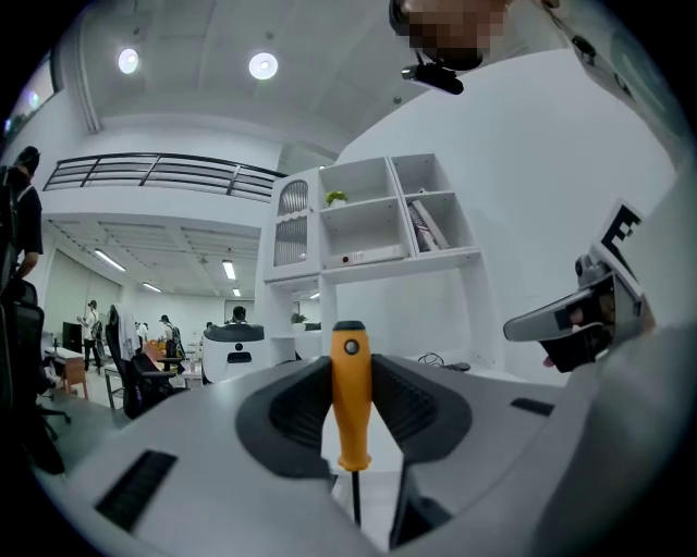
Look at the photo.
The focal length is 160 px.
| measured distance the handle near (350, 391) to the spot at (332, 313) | 0.663 m |
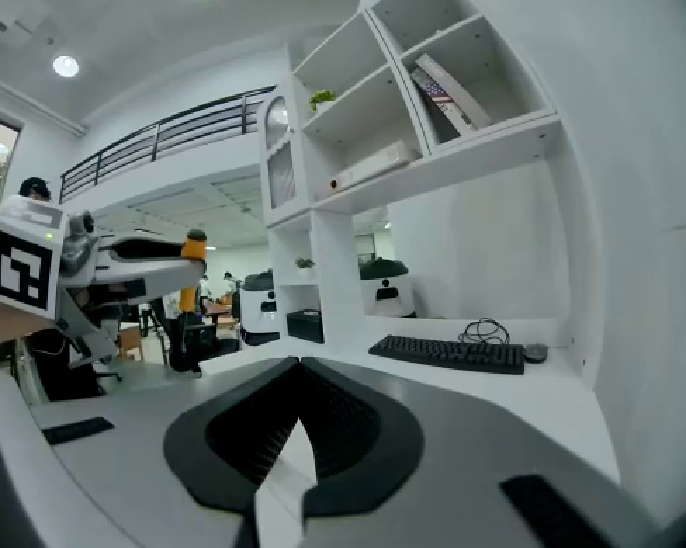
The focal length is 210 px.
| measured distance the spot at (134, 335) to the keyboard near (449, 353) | 3.529 m |
